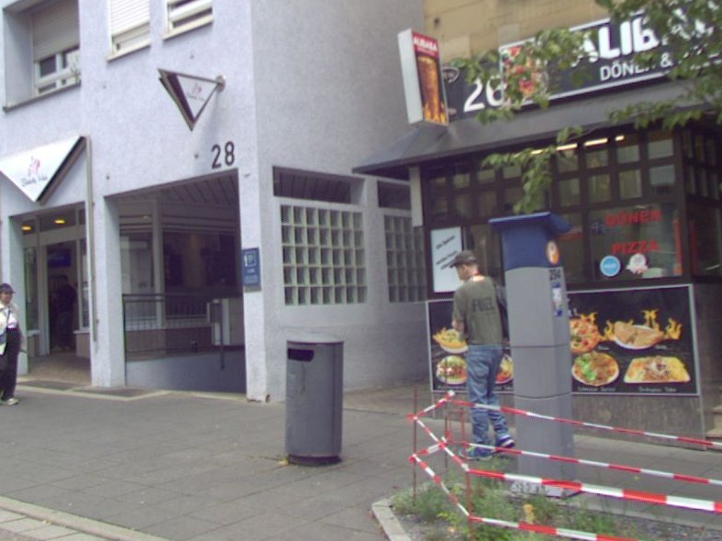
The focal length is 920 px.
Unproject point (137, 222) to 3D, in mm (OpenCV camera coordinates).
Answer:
(-3981, -834, 15928)

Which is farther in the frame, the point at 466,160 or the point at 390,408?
the point at 390,408

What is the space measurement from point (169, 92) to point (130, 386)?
4275mm

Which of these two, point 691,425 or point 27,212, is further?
point 27,212

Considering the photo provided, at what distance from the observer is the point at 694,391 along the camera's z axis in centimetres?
807

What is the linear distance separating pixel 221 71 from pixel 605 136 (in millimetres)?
5125

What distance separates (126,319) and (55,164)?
8.22ft

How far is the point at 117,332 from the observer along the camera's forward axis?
12928 mm

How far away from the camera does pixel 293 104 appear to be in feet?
38.6

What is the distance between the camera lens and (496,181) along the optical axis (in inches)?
409

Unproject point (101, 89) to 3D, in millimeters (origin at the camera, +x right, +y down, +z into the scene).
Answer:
(-3792, -2567, 12988)

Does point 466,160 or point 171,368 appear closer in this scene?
point 466,160

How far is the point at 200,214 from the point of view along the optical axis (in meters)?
16.8

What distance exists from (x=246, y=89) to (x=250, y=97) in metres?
0.12

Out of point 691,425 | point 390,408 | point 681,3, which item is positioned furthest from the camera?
point 390,408

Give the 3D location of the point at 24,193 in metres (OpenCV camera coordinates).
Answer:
(-5.27, -1.18, 13.86)

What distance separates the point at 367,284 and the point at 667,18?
338 inches

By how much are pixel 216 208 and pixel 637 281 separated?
10299mm

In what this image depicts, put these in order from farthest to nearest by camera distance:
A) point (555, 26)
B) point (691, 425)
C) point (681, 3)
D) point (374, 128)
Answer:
point (374, 128) > point (691, 425) > point (555, 26) > point (681, 3)

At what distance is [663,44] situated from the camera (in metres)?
4.83

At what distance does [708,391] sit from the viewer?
8.03 m

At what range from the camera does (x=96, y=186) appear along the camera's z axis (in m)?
13.0

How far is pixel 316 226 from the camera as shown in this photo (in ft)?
39.1
